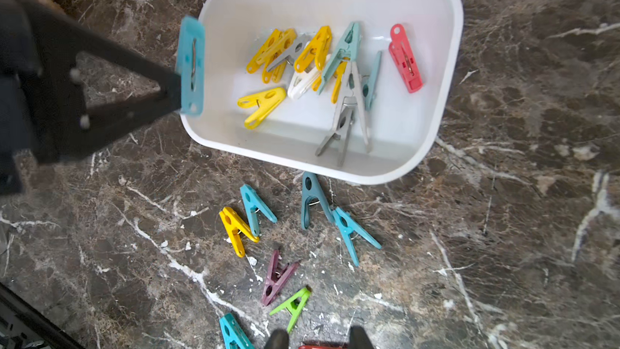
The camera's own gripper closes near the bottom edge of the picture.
The remaining forward travel before the fingers are even with the red clothespin seen at [401, 50] is 20 centimeters.
The remaining forward travel before the fingers are even with the green clothespin seen at [292, 307] is 12 centimeters.
The remaining forward travel before the fingers are even with the dark teal clothespin seen at [255, 205] is 18 centimeters.
